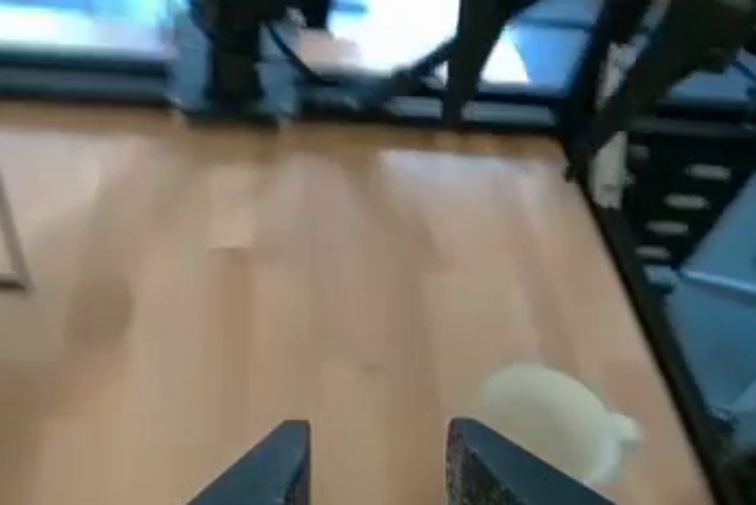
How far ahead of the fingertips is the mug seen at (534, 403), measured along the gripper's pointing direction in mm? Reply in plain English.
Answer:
The forward distance from the fingertips along the approach axis to the mug seen at (534, 403) is 295 millimetres.
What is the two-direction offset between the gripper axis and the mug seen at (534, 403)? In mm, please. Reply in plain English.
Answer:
The sideways and vertical offset from the gripper's axis to the mug seen at (534, 403) is 126 millimetres right and 139 millimetres down.
